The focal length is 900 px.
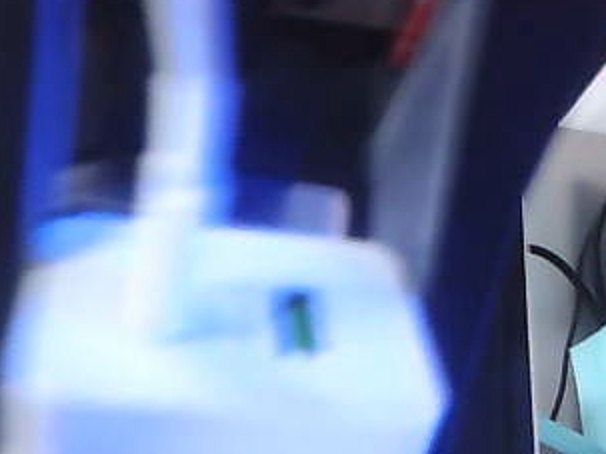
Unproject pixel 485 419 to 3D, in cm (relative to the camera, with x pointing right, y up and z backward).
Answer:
(7.9, -8.5, -41.1)

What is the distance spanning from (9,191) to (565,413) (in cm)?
50.9

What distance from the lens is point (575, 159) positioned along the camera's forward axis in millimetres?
675

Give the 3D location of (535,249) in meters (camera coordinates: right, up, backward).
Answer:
(0.156, -0.015, -0.638)

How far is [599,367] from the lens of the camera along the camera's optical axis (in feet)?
1.730

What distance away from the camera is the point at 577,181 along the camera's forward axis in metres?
0.667

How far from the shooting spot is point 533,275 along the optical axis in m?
0.630

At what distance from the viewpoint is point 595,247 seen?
646 millimetres

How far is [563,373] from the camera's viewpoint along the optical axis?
58.5cm

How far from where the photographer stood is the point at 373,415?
9.7 cm

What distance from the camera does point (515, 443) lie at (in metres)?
0.408

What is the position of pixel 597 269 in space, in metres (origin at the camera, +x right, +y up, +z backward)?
(0.196, -0.029, -0.640)

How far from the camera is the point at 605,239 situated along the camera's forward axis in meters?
0.650
